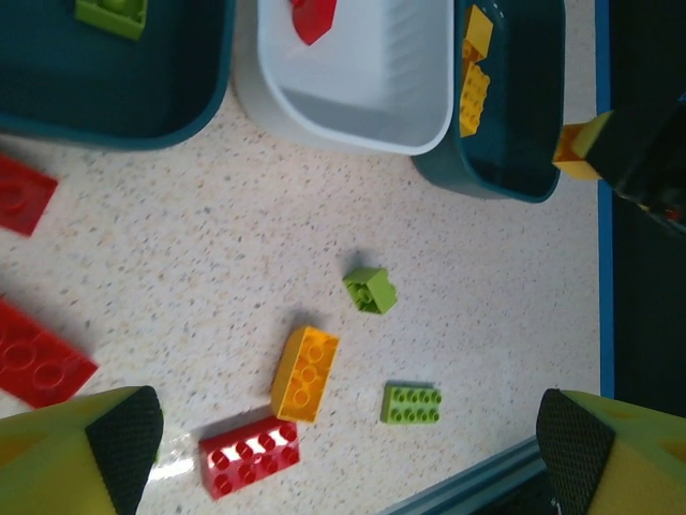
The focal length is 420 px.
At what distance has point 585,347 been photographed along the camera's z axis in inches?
23.15

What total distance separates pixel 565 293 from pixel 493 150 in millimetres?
234

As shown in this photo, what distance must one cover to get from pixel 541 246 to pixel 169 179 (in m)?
0.442

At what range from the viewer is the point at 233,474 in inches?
10.42

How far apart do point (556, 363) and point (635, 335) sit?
20.0cm

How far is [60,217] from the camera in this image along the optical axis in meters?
0.227

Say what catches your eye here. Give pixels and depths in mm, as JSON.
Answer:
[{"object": "orange lego", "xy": [306, 372], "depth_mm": 297}]

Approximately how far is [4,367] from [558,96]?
1.613ft

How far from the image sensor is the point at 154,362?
10.06 inches

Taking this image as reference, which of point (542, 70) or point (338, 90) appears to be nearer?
point (338, 90)

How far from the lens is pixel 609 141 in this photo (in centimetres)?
27.8

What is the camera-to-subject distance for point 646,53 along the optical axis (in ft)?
2.032

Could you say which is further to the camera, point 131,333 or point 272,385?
point 272,385

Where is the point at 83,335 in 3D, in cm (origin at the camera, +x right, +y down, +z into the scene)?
(-14.7, 4.4, 23.3)

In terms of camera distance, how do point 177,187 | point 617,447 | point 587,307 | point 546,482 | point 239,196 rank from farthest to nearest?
1. point 587,307
2. point 546,482
3. point 239,196
4. point 177,187
5. point 617,447

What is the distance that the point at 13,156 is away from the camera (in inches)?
8.48

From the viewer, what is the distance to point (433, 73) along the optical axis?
329 mm

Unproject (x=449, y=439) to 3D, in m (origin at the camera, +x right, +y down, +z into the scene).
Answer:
(0.107, 0.182, 0.415)
